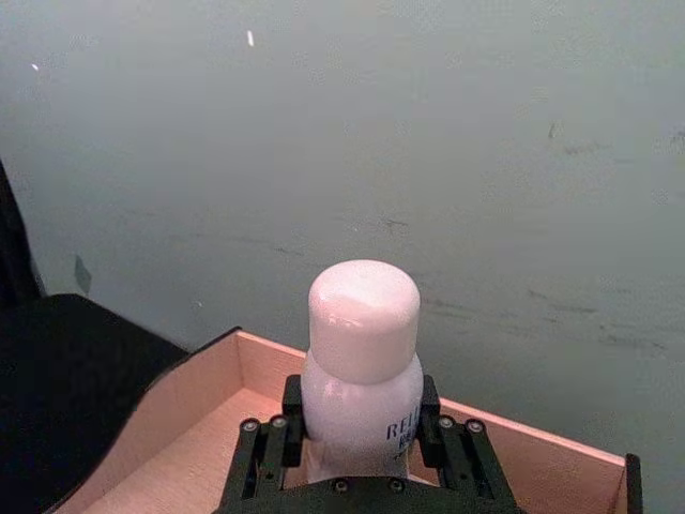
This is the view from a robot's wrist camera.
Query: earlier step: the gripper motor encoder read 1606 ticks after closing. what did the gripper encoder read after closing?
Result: 1606 ticks
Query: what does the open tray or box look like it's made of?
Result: it looks like it's made of light wood.
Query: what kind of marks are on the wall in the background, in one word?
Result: scuffs
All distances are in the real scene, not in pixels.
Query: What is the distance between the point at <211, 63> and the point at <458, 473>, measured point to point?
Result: About 385mm.
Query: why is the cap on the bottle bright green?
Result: the cap isn't green, it's white.
